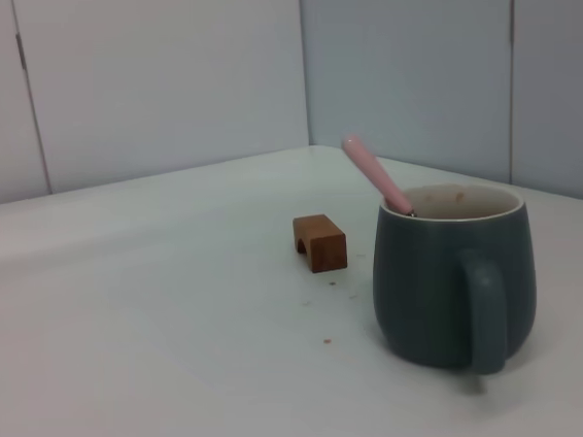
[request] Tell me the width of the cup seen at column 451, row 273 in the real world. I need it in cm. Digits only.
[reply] 8.5
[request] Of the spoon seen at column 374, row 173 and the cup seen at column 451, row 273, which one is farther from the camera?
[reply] spoon
